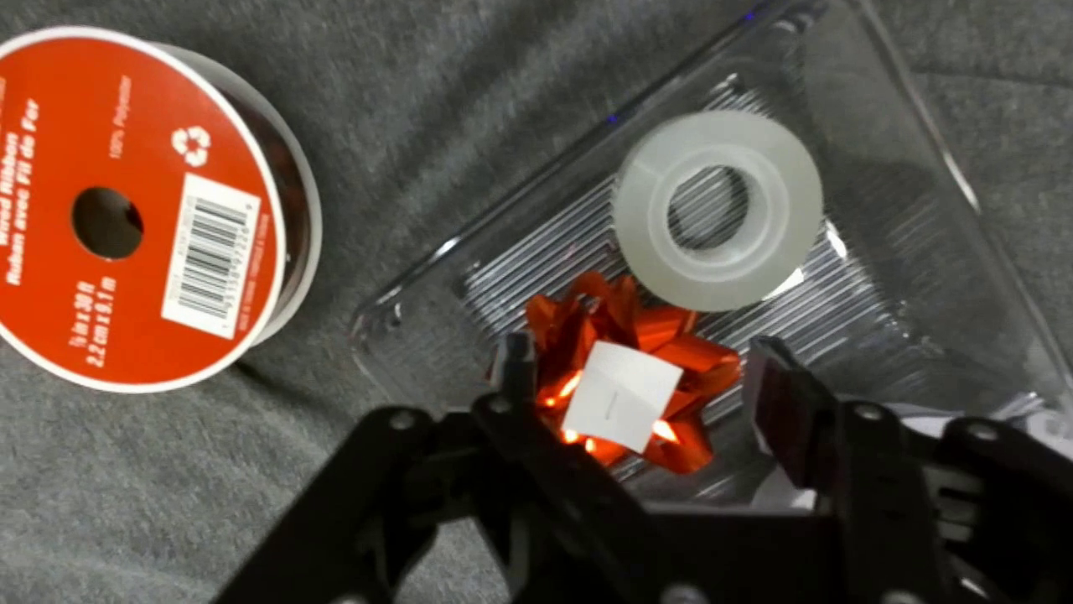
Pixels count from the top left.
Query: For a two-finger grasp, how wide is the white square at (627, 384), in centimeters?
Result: 2.4
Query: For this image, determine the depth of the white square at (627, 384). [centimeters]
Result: 16.5
